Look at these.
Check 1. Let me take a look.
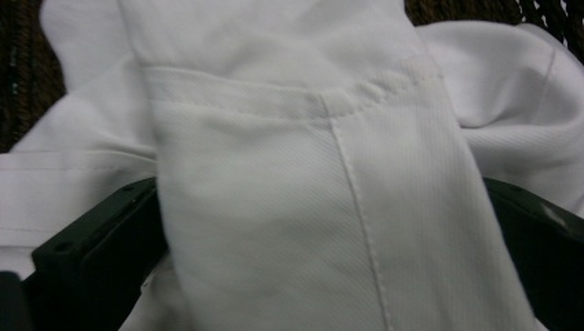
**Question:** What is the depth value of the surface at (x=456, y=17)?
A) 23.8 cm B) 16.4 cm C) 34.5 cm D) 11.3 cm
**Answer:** B) 16.4 cm

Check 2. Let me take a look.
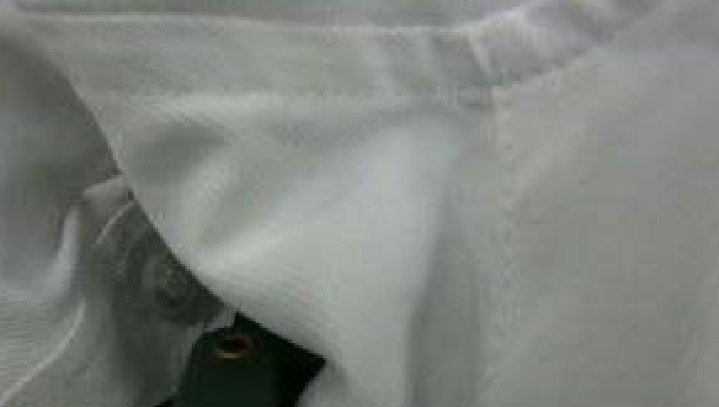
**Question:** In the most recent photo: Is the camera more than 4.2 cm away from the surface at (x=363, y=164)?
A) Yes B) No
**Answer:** A) Yes

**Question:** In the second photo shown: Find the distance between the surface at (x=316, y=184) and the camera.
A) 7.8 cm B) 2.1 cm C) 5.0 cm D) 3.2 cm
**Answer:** A) 7.8 cm

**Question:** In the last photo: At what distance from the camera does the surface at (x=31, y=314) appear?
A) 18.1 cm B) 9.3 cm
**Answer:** B) 9.3 cm

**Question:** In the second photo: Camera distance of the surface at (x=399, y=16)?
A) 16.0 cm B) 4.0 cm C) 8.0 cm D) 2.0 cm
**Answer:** C) 8.0 cm

